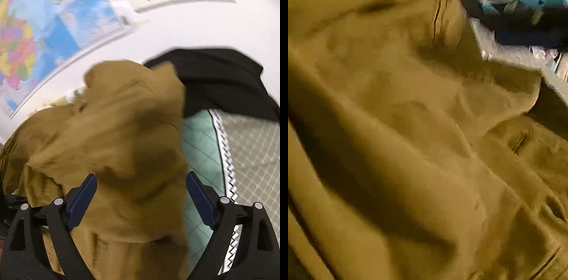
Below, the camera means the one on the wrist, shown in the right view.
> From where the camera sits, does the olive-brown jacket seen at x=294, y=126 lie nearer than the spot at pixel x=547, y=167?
yes
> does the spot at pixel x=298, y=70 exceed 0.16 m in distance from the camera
no
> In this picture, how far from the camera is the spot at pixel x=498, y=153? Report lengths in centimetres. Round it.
That's 18 cm.
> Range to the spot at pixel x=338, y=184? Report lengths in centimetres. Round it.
About 10 cm from the camera.
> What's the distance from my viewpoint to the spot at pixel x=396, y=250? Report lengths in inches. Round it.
I'd estimate 4 in.
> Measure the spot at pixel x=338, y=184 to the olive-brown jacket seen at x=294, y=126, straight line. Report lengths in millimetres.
25 mm
